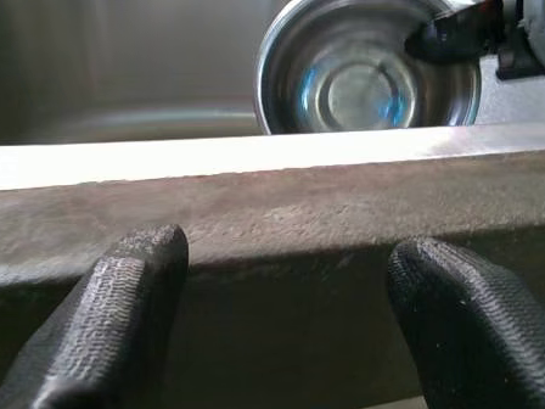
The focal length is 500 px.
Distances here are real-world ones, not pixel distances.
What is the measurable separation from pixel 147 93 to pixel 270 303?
518mm

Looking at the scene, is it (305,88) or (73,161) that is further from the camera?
(305,88)

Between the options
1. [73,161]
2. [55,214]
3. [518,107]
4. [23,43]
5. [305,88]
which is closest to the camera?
[55,214]

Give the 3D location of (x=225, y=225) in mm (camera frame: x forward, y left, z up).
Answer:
(125, 12, -5)

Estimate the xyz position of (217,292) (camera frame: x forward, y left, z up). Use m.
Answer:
(0.118, 0.013, -0.021)

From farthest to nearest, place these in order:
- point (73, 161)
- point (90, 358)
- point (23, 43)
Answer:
point (23, 43), point (73, 161), point (90, 358)

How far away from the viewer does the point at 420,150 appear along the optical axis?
0.17 meters

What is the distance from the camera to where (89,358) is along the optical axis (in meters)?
0.06

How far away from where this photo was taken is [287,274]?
0.12 meters

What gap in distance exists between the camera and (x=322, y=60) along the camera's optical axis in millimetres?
320

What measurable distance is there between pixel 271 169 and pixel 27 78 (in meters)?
0.44

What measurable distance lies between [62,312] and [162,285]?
0.02 m

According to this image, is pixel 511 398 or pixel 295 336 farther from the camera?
pixel 295 336

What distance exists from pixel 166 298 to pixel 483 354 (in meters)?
0.05

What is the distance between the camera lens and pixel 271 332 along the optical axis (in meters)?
0.13

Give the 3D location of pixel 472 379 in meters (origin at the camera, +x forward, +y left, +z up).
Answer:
(0.071, -0.028, -0.025)

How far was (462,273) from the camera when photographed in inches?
3.13

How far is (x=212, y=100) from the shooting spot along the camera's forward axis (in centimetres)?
62.1

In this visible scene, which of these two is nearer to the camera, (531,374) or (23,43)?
(531,374)

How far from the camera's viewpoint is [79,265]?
0.11 m

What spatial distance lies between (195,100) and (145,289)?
22.30 inches

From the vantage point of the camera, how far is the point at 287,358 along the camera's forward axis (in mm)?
141

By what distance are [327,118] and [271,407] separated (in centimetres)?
22.0
